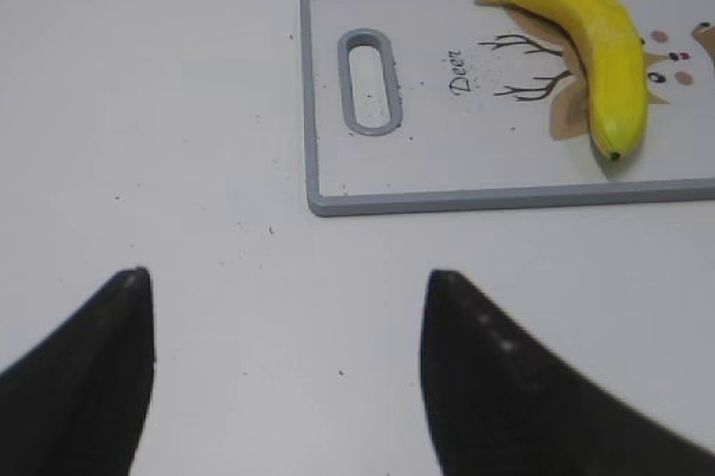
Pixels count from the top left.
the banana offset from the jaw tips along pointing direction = 362 millimetres
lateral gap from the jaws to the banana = 215 millimetres right
